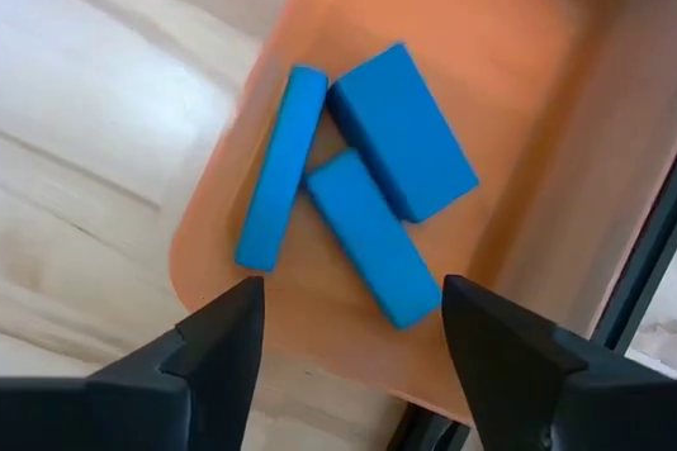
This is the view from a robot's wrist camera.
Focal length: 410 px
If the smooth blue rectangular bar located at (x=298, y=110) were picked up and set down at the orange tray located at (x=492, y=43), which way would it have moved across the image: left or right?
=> Right.
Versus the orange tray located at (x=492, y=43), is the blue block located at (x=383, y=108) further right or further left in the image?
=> Left.
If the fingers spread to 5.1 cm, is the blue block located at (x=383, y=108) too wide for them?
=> Nope.
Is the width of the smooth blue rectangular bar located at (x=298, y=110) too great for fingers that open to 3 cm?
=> Nope.
